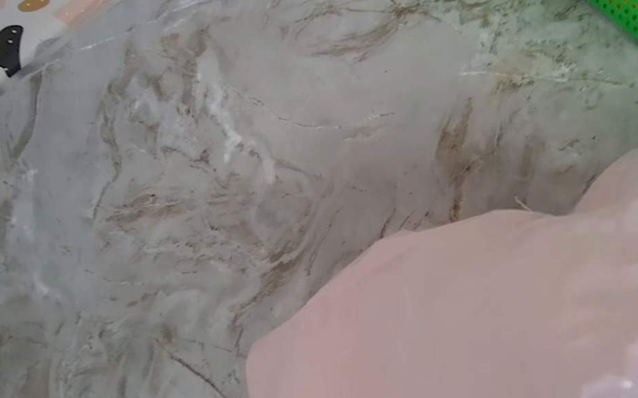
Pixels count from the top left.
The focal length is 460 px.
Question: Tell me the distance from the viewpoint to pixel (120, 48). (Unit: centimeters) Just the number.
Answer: 49.4

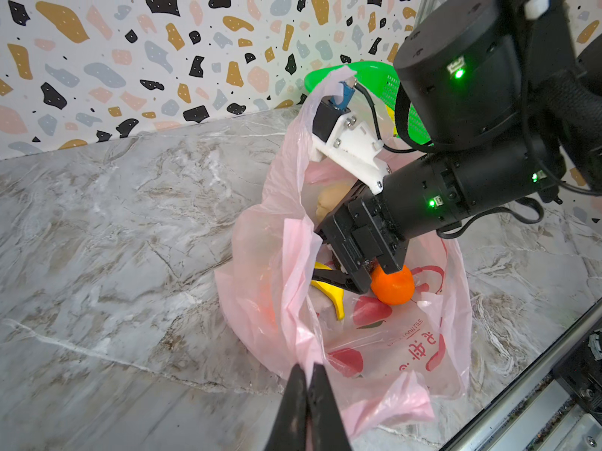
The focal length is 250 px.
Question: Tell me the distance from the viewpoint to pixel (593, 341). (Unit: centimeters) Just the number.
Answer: 33.2

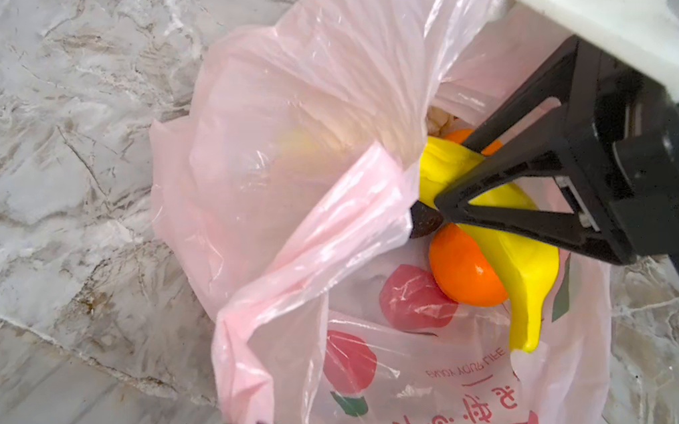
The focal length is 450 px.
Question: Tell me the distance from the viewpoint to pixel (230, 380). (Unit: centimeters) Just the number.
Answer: 9.7

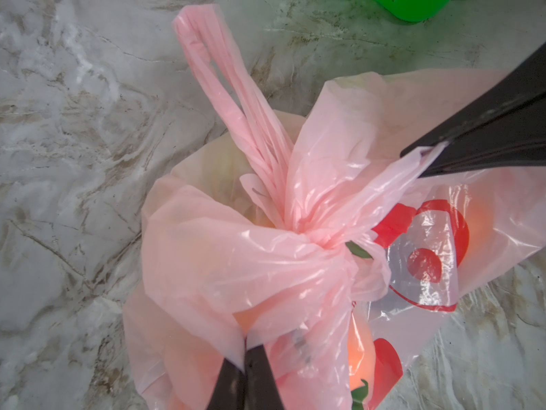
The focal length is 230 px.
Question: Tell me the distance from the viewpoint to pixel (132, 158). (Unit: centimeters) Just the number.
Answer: 21.8

